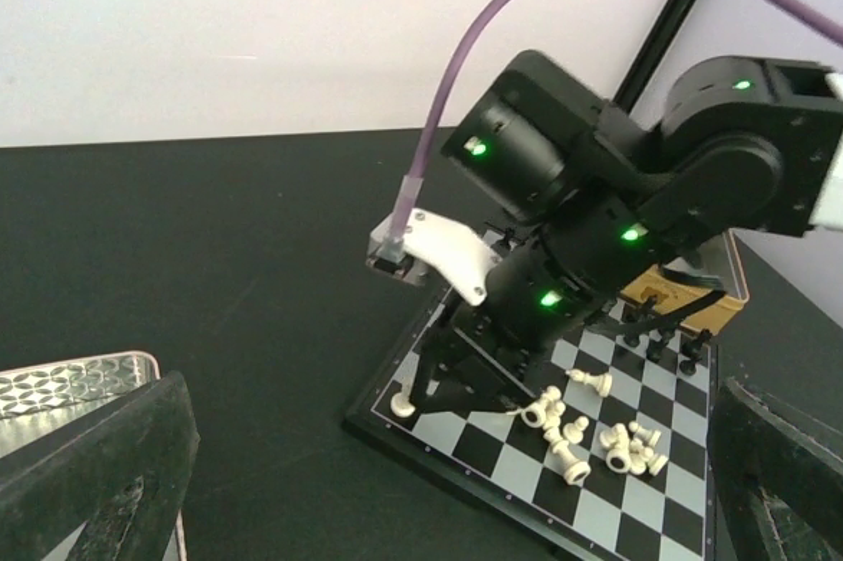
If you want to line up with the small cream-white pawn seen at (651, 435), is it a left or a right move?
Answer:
Right.
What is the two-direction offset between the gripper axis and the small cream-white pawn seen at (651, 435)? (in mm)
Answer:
155 mm to the right and 276 mm down.
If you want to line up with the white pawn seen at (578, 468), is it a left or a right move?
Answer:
Right.
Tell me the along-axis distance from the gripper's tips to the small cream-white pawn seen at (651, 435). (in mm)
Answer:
About 258 mm.
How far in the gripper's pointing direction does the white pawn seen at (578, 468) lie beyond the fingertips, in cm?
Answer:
About 21 cm.
